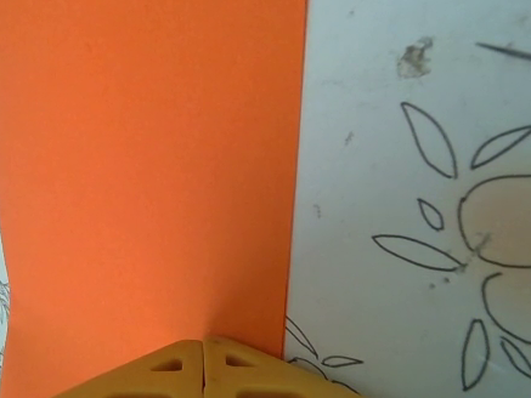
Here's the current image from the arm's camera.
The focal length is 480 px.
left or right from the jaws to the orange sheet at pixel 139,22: Left.
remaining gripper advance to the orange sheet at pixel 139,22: 0.022 meters.
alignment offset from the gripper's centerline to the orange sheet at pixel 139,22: Left by 0.012 meters, up by 0.061 meters.
